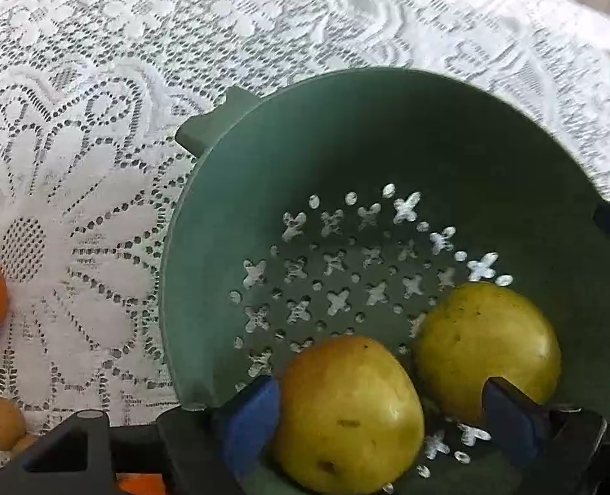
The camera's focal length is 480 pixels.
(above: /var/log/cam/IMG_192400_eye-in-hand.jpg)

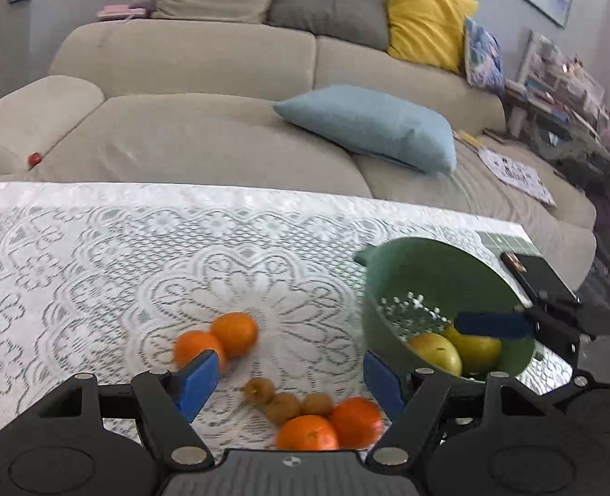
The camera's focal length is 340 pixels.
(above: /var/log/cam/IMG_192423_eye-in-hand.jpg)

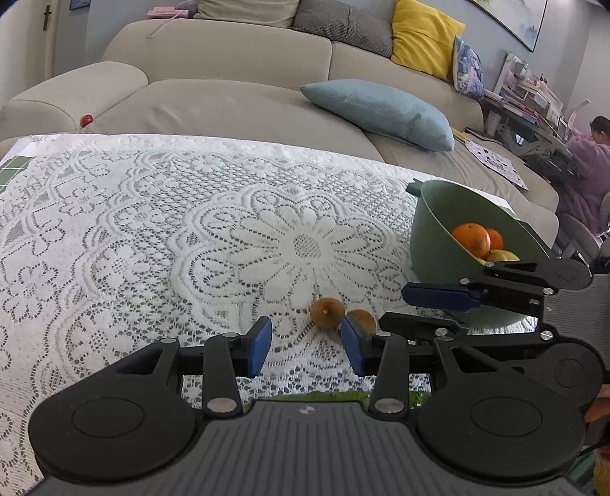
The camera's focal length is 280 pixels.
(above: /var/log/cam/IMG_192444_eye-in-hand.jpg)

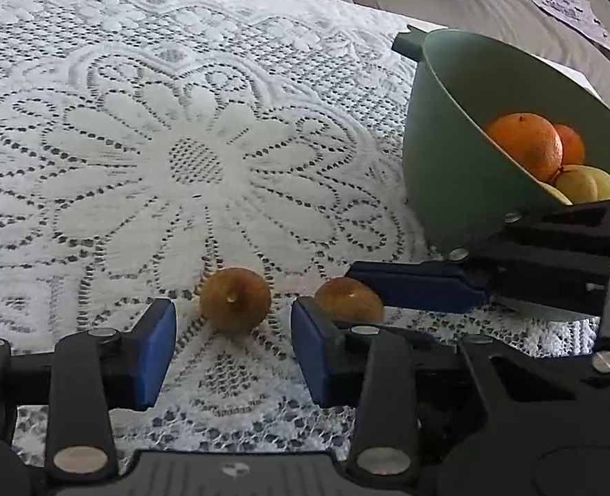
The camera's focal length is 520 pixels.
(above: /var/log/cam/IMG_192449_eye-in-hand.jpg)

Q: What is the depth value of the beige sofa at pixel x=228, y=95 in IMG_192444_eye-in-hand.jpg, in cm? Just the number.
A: 65.6
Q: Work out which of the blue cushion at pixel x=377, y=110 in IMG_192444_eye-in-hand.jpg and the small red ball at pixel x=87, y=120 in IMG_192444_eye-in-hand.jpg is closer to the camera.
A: small red ball
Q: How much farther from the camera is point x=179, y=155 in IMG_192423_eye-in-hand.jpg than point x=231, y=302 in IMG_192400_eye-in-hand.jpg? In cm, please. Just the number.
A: 39.7
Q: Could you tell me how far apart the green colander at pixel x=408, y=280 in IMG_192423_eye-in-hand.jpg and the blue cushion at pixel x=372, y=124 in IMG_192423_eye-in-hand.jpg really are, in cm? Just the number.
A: 48.3
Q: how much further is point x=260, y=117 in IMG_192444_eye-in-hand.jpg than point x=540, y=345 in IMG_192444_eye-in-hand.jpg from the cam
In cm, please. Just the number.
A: 47.3
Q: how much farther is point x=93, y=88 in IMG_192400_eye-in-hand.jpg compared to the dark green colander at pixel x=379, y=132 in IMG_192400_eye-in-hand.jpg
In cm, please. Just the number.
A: 4.2
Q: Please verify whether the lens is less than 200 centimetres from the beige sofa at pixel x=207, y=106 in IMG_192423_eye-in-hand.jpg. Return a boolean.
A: True
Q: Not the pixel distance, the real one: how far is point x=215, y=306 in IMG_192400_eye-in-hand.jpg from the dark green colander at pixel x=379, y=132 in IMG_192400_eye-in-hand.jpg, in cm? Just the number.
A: 10.6
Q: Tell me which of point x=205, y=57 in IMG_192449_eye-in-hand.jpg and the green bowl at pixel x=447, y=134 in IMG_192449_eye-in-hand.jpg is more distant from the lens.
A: point x=205, y=57 in IMG_192449_eye-in-hand.jpg
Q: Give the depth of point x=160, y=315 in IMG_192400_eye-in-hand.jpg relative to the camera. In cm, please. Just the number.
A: 13.9
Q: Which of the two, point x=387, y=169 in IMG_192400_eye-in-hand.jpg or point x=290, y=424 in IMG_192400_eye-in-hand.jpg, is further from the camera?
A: point x=387, y=169 in IMG_192400_eye-in-hand.jpg
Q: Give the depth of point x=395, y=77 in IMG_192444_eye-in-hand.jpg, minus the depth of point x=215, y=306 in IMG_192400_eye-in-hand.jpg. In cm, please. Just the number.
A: 90.2
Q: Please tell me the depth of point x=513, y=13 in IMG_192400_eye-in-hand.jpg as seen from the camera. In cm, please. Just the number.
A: 36.0
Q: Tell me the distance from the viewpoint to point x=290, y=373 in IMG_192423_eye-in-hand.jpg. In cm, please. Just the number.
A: 29.9
